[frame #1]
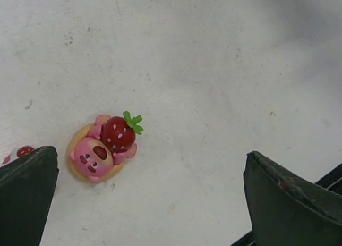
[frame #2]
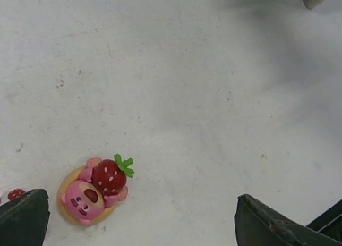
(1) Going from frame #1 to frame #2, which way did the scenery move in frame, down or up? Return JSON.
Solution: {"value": "down"}
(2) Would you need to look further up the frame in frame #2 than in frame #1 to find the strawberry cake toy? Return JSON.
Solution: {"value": "no"}
